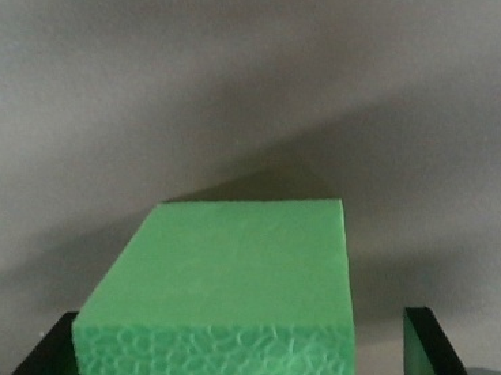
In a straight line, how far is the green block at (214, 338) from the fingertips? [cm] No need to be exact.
5 centimetres, roughly.

